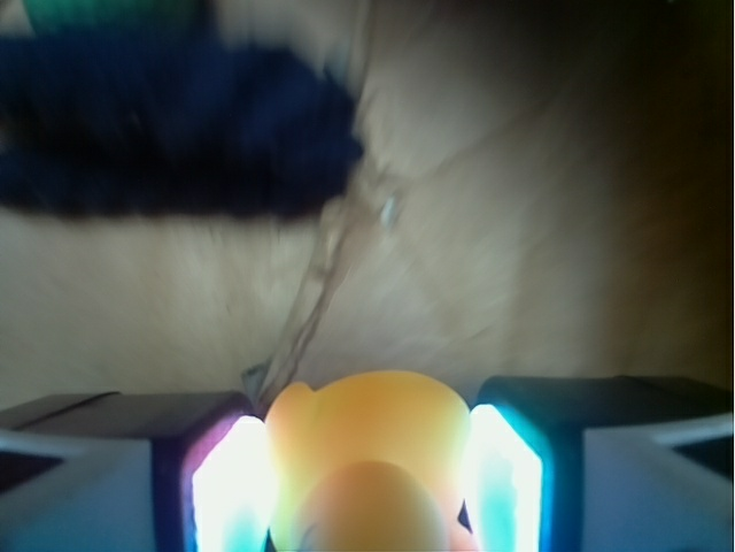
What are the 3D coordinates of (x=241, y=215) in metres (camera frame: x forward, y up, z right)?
(0.092, 0.016, -0.026)

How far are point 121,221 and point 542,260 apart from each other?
0.106 metres

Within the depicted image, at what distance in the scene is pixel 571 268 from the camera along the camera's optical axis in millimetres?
97

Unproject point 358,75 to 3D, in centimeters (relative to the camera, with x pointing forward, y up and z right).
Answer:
(9.3, 5.2, 0.2)

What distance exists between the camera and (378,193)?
0.308 ft

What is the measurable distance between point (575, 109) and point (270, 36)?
8.2 cm

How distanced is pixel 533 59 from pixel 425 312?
2.89 inches

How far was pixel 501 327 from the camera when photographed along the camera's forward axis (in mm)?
97

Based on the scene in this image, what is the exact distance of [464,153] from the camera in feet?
0.316

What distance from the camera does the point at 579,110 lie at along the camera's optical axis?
9.7 cm

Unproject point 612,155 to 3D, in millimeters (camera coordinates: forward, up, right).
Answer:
(97, 34, 71)

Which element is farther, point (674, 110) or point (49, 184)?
point (674, 110)

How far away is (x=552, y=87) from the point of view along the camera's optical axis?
3.81 inches

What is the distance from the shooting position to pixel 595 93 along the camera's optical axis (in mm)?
97

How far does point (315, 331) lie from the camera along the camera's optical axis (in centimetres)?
9.3

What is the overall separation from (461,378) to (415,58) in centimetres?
8.3

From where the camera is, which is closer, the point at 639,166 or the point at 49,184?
the point at 49,184

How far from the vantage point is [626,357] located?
97 mm

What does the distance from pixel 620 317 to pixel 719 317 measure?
3.3 centimetres
